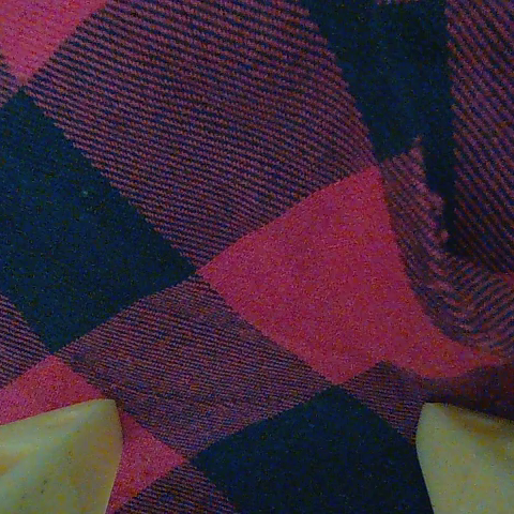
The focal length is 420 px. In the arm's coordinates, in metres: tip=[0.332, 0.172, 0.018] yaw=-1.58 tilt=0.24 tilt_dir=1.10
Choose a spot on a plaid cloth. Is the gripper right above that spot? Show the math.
Plaid cloth: at (275, 225)
Where the gripper would land: (270, 423)
Gap right in the picture ≈ 0.002 m
Gap up in the picture ≈ 0.046 m
Picture right, in the arm's axes = (cos(yaw), sin(yaw)) = (cos(-1.58), sin(-1.58)) = (-0.009, -1.000)
Picture up, in the arm's axes = (-sin(yaw), cos(yaw)) = (1.000, -0.009)
Move = gap right × picture right + gap up × picture up = 0.002 × (-0.009, -1.000) + 0.046 × (1.000, -0.009) = (0.046, -0.002) m
Target = tip + move = (0.332, 0.172) + (0.046, -0.002) = (0.378, 0.170) m
Distance to move = √(0.046² + (-0.002)²) = 0.046 m
Lined up (within 0.02 m)? 0.046 ≥ 0.02, so no
